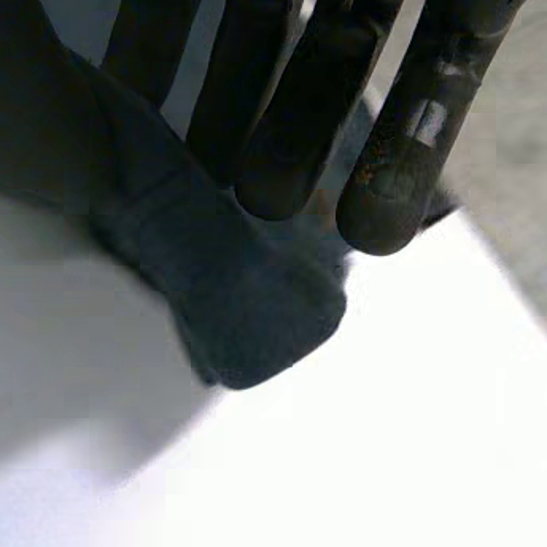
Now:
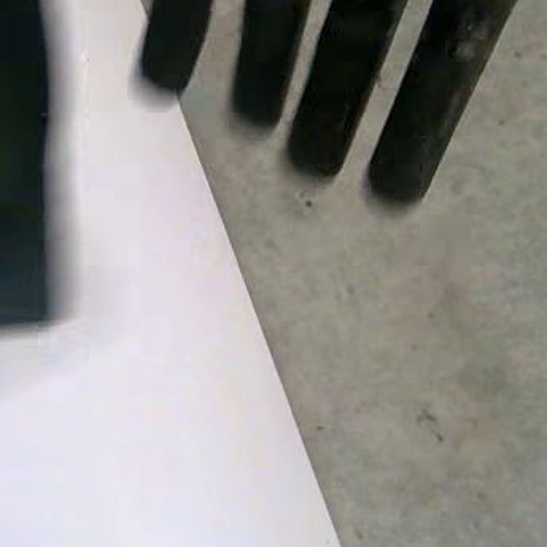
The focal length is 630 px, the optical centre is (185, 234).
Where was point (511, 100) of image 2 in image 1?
out of view
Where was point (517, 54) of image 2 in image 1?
out of view
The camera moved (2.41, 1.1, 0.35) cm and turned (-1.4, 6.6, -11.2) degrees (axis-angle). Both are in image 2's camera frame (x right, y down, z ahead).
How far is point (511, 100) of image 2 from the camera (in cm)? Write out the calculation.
Same point in image 1: out of view, so can't triangulate
Depth ≈ 52.2 cm
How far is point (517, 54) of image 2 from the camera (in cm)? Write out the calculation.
Same point in image 1: out of view, so can't triangulate
Depth ≈ 51.7 cm
